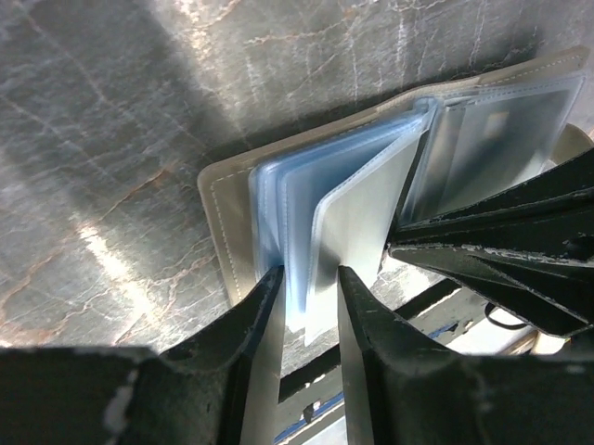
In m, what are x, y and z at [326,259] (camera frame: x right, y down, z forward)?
(0.011, 0.014, 0.150)

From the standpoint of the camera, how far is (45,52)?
0.254 ft

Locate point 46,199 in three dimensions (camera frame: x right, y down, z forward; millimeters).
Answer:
(-59, -5, 97)

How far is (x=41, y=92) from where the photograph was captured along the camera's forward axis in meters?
0.08

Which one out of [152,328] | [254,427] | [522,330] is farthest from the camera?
[522,330]

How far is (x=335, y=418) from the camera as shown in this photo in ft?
1.16

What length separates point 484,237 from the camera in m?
0.14

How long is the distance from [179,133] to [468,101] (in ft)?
0.32

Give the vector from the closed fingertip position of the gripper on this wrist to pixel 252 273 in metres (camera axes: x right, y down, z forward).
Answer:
(-0.022, 0.001, 0.005)

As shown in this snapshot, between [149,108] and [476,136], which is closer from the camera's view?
[149,108]

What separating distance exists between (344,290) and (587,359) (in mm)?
87

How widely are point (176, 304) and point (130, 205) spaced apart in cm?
5.0

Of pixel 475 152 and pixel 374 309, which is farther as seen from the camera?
pixel 475 152

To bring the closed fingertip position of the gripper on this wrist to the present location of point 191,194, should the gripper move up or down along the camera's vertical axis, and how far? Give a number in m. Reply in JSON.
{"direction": "up", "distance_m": 0.027}

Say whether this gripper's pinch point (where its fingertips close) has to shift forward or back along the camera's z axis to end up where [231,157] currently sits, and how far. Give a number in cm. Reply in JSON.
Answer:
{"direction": "back", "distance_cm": 3.4}

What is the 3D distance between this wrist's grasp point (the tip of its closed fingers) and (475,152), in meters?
0.08

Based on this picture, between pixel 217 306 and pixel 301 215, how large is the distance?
5.5 centimetres

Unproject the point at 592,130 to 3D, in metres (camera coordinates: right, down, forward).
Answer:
(0.180, -0.056, 0.235)

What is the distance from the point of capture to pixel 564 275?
14.6cm

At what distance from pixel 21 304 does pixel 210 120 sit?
0.07 meters

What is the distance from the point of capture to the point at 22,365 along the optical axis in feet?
0.11

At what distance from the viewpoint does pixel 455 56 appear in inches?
5.24

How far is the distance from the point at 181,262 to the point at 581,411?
11.9 cm

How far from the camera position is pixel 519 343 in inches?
24.36

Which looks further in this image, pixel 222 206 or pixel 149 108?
pixel 222 206

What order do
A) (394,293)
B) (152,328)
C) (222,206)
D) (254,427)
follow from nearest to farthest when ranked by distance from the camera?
1. (254,427)
2. (222,206)
3. (152,328)
4. (394,293)

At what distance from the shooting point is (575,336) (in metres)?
0.15
